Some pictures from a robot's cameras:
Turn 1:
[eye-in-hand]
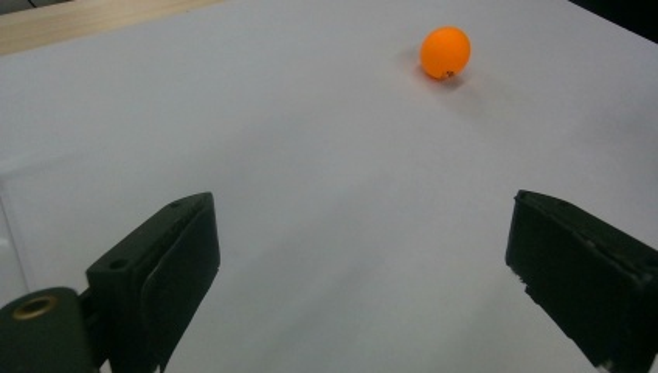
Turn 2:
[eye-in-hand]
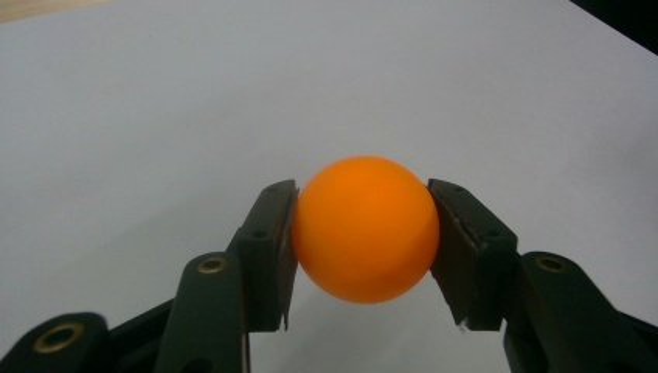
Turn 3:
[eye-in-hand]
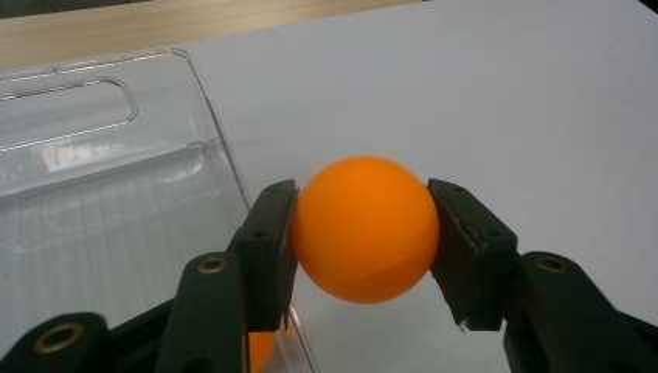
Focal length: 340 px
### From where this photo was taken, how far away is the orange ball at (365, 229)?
0.071 m.

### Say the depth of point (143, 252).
0.195 m.

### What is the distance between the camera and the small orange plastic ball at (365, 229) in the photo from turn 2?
0.069 m.

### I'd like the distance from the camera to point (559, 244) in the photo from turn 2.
0.205 m.

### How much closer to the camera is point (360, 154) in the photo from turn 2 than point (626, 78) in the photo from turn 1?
0.112 m.

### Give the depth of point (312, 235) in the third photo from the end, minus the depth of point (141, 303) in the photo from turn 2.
0.044 m.

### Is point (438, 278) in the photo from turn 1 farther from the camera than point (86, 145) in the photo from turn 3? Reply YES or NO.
NO.

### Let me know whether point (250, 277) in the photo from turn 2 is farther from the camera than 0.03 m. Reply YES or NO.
YES.

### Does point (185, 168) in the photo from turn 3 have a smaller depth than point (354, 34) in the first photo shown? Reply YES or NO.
YES.

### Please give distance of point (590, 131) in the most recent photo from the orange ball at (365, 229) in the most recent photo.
0.329 m.

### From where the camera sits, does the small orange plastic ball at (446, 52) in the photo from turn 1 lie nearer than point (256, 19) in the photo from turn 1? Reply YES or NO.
YES.

